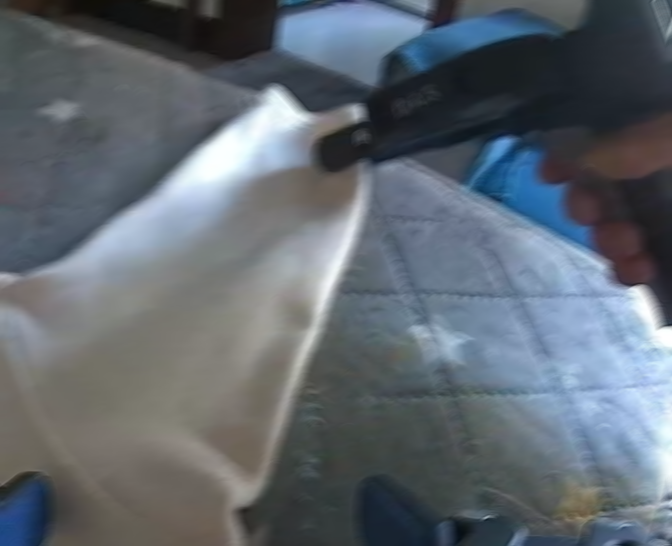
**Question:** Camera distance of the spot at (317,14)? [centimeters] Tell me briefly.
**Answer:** Maybe 300.0 centimeters.

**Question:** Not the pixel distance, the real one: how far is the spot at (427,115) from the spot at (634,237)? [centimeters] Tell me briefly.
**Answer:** roughly 8.8 centimeters

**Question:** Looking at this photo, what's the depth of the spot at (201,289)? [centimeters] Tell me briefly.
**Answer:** About 22.0 centimeters.

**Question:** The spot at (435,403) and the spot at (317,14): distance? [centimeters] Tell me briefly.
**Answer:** I get 309.2 centimeters.

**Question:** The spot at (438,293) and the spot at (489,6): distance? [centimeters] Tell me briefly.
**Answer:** That's roughly 167.4 centimeters.

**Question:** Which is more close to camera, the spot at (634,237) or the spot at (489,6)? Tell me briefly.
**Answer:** The spot at (634,237), by the look of it.

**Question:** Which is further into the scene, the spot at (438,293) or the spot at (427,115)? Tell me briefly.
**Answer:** Probably the spot at (438,293).

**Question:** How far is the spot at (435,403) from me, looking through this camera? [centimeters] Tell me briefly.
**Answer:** Somewhere near 22.1 centimeters.

